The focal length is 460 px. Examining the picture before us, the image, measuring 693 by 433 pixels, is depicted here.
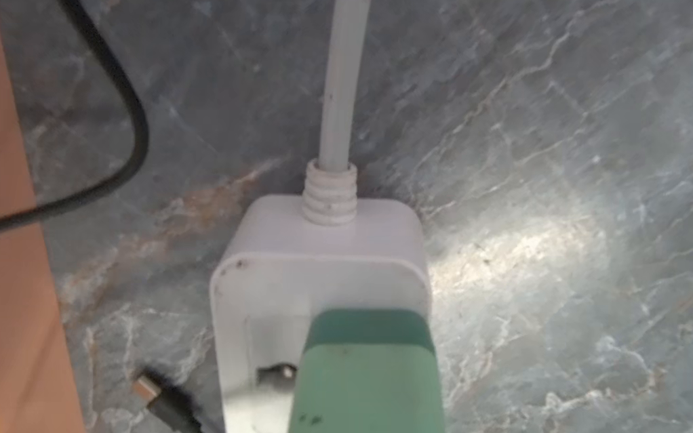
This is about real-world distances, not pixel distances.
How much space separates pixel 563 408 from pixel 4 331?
0.534ft

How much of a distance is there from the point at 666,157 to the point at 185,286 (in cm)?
13.5

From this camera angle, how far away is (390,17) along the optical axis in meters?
0.106

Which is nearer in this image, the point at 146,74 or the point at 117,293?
the point at 146,74

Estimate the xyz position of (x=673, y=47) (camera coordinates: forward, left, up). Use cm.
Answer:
(10.4, -7.8, 3.7)

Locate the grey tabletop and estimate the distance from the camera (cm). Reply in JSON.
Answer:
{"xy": [515, 251], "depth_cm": 12.6}

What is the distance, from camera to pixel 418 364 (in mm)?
80

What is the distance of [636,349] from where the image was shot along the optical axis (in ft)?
0.447

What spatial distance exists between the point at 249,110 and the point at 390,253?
0.050m

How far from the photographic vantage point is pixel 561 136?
0.114 meters

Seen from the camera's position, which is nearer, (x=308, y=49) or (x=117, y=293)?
(x=308, y=49)

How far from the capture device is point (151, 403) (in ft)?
0.481

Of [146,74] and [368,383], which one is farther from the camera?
[146,74]

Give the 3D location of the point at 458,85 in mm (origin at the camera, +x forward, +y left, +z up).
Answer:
(110, -27, 30)

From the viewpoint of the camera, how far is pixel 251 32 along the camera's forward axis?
109 mm

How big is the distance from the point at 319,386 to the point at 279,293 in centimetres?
2.7

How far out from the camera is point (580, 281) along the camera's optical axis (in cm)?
12.8

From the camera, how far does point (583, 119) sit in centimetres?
11.2

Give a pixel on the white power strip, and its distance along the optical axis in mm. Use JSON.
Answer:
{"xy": [317, 258], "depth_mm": 95}
